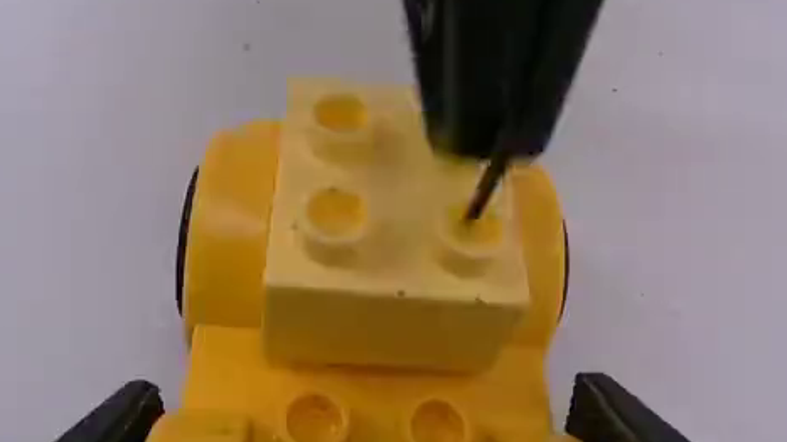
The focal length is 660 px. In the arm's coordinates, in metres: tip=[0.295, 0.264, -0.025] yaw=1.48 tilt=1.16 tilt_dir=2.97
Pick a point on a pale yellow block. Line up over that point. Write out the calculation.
Pale yellow block: pixel (393, 307)
Spot straight below the gripper: (374, 415)
Offset right in the picture ≈ -0.002 m
Offset up in the picture ≈ 0.004 m
Picture right, in the arm's axes = (cos(yaw), sin(yaw)) = (cos(1.48), sin(1.48)) = (0.091, 0.996)
Picture up, in the arm's axes = (-sin(yaw), cos(yaw)) = (-0.996, 0.091)
Move = offset right × picture right + offset up × picture up = -0.002 × (0.091, 0.996) + 0.004 × (-0.996, 0.091) = (-0.004, -0.002) m
Target = tip + move = (0.295, 0.264) + (-0.004, -0.002) = (0.291, 0.262) m
Length of the move = √((-0.004)² + (-0.002)²) = 0.004 m
Lined up already (within 0.02 m)? 0.004 < 0.02, so yes
